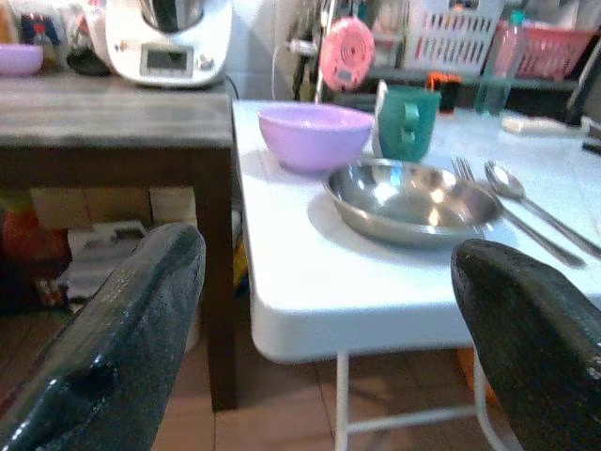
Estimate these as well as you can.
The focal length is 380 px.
[INFO] the surface at x=232, y=129 camera depth: 0.633 m
[INFO] the surface at x=114, y=75 camera depth: 1.024 m
[INFO] the surface at x=292, y=346 camera depth: 0.246 m
[INFO] the surface at x=563, y=322 camera depth: 0.063 m
[INFO] the surface at x=261, y=156 camera depth: 0.513 m
[INFO] the surface at x=499, y=209 camera depth: 0.325 m
[INFO] the surface at x=563, y=322 / the surface at x=232, y=129 distance: 0.618 m
[INFO] depth to the surface at x=367, y=408: 0.970 m
